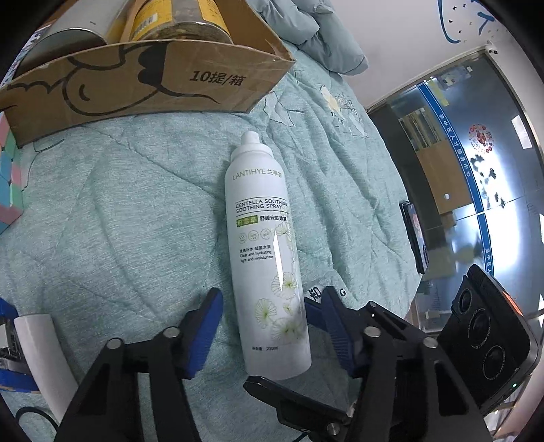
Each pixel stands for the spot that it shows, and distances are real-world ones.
[INFO] line length the spot at 182,288 to the spot at 313,141: 224mm.
[INFO] white spray bottle pixel: 269,258
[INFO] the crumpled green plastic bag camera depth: Not in frame.
[INFO] the spot at 230,396 vs the spot at 386,192 farther: The spot at 386,192.
